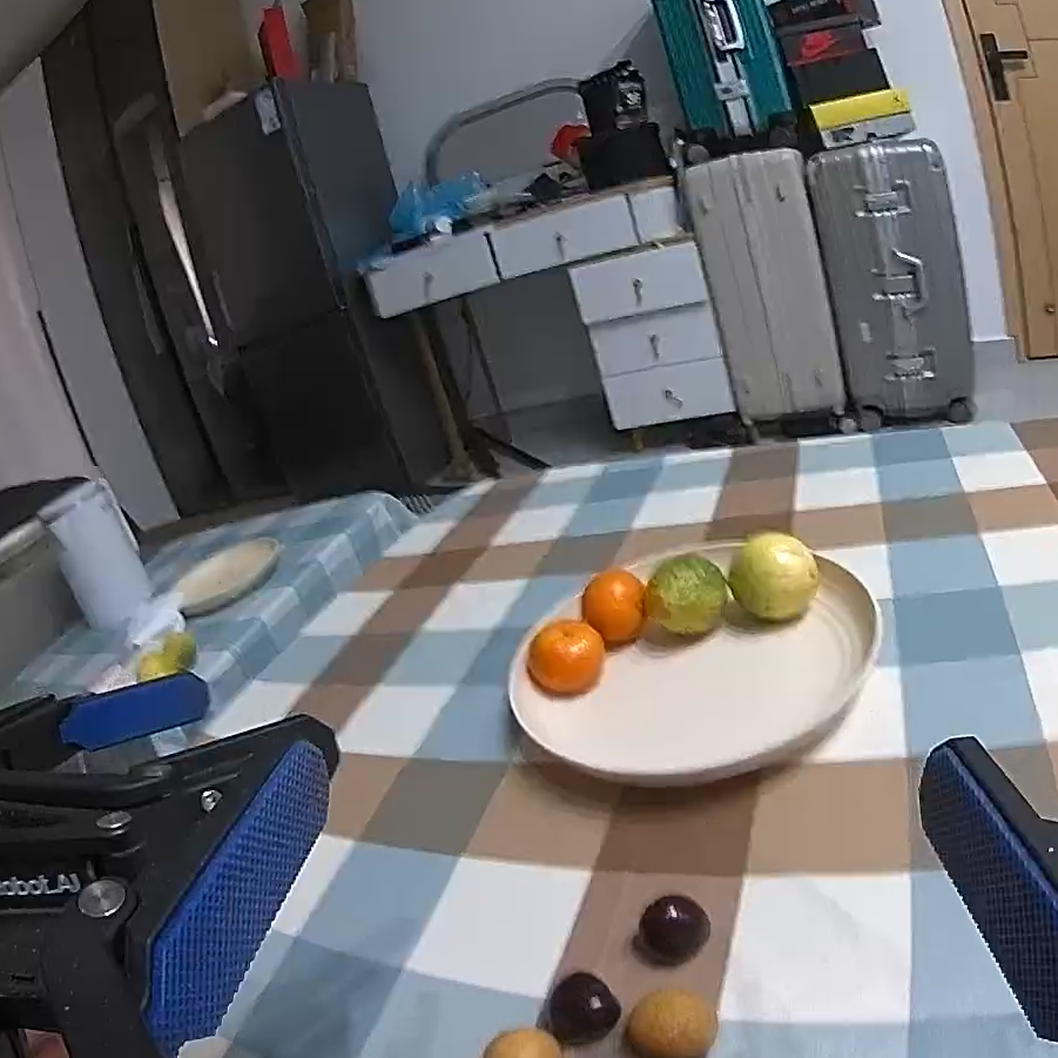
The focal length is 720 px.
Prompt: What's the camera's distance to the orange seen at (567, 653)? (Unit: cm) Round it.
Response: 38 centimeters

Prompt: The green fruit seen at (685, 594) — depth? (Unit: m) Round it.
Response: 0.39 meters

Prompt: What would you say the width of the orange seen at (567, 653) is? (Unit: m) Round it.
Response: 0.04 meters

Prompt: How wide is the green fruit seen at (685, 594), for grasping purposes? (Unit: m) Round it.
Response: 0.04 meters

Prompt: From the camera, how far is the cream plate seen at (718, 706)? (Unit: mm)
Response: 356 millimeters

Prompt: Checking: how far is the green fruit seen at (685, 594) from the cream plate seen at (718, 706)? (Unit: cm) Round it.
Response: 7 centimeters

